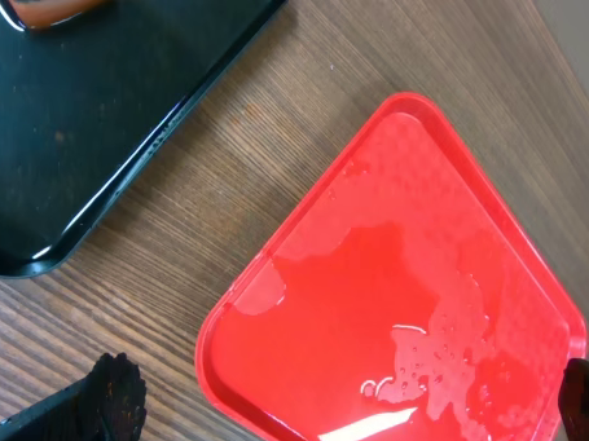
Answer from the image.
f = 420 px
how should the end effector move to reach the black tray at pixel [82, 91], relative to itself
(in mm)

left: 155, up: 41, forward: 180

